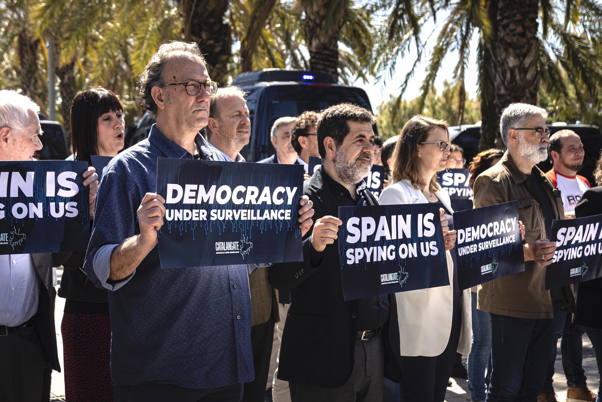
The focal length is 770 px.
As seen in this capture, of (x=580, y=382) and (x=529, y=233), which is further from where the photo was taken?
(x=580, y=382)

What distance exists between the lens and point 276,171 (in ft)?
9.65

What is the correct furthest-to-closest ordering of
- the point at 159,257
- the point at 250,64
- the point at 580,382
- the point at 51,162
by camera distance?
1. the point at 250,64
2. the point at 580,382
3. the point at 51,162
4. the point at 159,257

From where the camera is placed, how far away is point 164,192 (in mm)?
2555

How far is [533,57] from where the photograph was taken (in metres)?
10.6

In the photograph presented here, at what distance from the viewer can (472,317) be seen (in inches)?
255

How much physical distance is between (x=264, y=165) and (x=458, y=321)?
166 cm

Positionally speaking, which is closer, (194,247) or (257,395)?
(194,247)

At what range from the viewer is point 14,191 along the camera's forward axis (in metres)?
3.15

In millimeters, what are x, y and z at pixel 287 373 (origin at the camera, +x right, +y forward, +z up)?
(-58, 3280, -742)

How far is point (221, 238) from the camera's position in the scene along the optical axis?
273 centimetres

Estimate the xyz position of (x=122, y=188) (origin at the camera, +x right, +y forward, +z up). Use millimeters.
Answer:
(-619, 2673, 41)

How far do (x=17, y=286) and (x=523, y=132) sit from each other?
284 cm

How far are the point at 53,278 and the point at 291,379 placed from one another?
1.99m

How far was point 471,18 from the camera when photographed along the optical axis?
426 inches

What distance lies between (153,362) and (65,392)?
106 centimetres

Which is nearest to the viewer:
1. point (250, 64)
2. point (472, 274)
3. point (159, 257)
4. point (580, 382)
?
point (159, 257)

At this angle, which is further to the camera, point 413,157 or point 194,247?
point 413,157

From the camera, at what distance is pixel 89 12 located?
1516 centimetres

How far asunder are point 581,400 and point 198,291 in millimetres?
4725

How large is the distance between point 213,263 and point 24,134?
1127mm

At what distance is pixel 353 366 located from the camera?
3237mm

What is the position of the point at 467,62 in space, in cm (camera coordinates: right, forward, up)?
(399, 1855, 329)
